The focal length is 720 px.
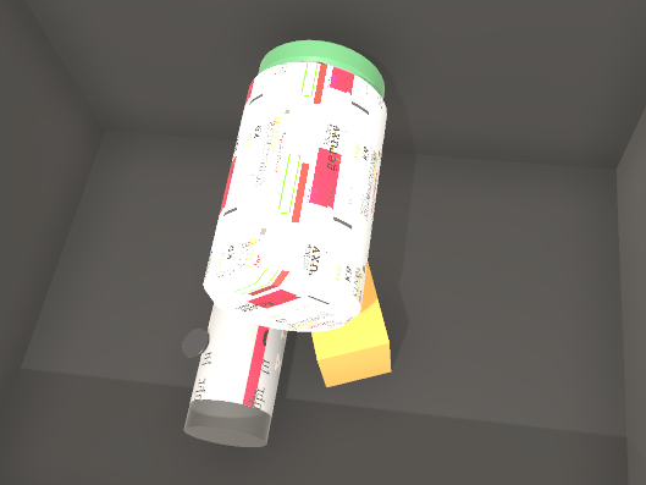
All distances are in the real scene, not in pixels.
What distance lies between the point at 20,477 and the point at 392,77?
0.333 metres

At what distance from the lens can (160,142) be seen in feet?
1.814

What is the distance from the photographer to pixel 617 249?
47.4 cm

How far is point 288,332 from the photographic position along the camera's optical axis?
47.1 cm

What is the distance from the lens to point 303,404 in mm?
449

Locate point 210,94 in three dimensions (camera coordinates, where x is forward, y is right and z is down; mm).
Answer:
(501, -77, -102)

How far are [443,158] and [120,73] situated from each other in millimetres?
232

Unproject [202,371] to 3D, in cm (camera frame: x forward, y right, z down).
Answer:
(42.2, -6.9, 7.5)

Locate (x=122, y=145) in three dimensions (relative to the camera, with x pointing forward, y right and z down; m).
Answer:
(0.555, -0.151, -0.073)

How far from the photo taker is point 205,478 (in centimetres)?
43.5

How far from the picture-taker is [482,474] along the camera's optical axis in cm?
41.8

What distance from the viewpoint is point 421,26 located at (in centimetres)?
41.0

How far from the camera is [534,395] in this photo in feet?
1.430

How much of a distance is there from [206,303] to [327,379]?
0.338ft

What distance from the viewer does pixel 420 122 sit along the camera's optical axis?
49.1 cm

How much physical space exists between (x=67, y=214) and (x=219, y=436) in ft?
0.667
